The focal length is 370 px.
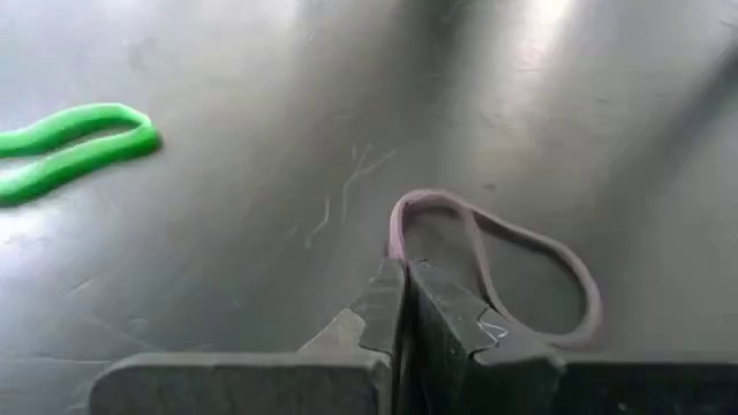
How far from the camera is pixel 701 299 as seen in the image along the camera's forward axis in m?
0.117

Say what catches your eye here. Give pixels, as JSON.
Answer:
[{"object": "brownish band", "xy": [506, 259]}]

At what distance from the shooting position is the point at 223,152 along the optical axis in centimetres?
13.8

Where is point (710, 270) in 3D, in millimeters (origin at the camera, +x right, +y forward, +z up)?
(113, 123, -20)

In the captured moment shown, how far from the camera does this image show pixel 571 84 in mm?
174

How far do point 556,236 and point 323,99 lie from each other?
105mm

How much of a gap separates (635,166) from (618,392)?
144 mm

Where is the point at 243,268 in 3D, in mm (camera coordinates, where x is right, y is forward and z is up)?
(-39, 113, -17)

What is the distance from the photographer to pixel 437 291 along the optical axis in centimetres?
8.3

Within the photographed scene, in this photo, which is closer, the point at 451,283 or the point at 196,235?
the point at 451,283

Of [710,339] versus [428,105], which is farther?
[428,105]

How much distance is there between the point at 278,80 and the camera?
0.162 m

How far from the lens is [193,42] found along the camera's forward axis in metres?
0.173

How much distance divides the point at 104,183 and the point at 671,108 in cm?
23.6

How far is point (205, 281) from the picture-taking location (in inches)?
4.34

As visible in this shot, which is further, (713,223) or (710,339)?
(713,223)

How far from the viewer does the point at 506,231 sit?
5.00 inches

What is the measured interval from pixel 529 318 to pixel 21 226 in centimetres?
15.9
